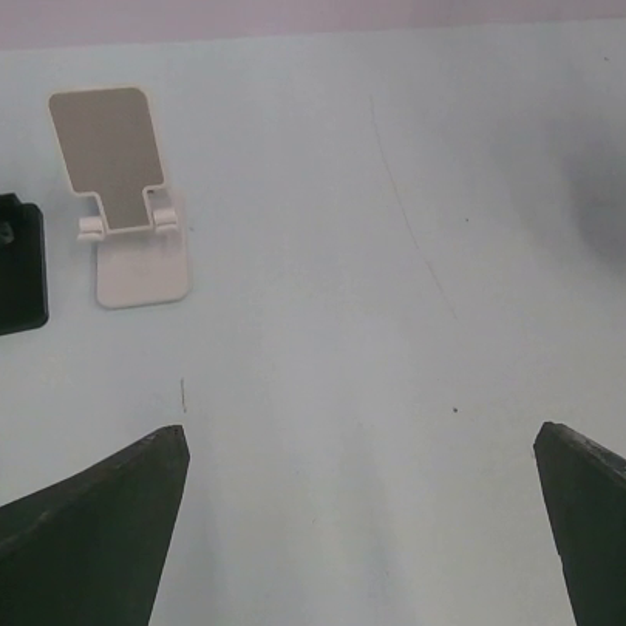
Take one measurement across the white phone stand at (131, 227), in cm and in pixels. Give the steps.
True span ≈ 14.9 cm
Edge pixels: (100, 90), (149, 303)
Span in the image = sqrt((149 - 100)^2 + (303 - 90)^2) = 219 px
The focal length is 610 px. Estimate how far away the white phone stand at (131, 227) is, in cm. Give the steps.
Depth = focal length * true span / span in the image = 610 * 14.9 / 219 = 41.5 cm
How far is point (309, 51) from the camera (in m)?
0.60
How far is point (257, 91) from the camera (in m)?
0.57
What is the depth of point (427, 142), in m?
0.55
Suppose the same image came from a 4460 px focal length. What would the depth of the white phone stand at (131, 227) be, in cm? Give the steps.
Depth = focal length * true span / span in the image = 4460 * 14.9 / 219 = 303.4 cm
